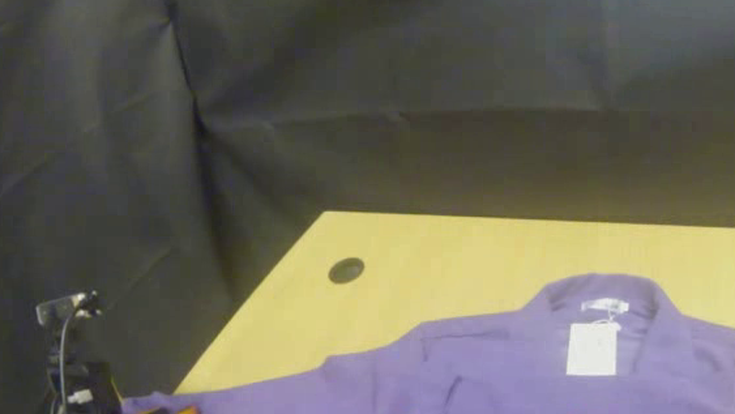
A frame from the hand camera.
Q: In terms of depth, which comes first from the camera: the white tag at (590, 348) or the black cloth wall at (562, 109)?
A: the white tag
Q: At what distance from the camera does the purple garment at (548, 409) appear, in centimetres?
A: 30.7 centimetres
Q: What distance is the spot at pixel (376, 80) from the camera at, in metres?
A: 0.612 metres
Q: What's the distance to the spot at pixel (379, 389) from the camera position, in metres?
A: 0.395 metres
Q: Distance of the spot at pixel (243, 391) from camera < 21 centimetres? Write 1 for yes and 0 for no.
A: 0
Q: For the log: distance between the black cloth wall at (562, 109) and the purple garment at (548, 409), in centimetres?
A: 39.9 centimetres
